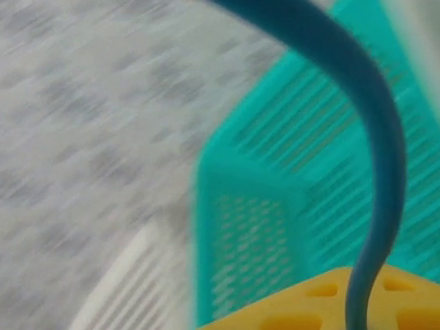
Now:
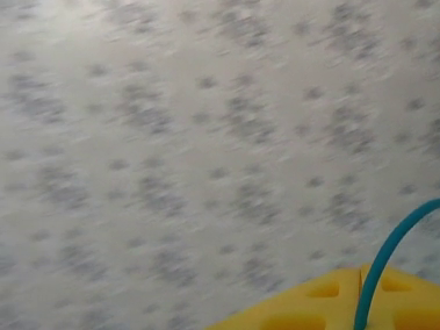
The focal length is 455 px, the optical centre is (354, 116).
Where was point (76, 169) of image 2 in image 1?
out of view
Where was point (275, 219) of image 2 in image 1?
out of view
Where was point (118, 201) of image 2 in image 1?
out of view
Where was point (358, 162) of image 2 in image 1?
out of view
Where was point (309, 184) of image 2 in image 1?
out of view
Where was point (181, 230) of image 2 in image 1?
out of view
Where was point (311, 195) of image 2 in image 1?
out of view
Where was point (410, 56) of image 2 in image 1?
out of view
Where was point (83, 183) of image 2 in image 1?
out of view
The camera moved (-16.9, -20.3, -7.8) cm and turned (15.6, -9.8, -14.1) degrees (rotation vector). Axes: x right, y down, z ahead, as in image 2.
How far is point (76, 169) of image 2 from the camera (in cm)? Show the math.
Same point in image 1: out of view, so can't triangulate
Depth ≈ 39.7 cm
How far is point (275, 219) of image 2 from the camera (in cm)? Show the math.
Same point in image 1: out of view, so can't triangulate
Depth ≈ 43.1 cm
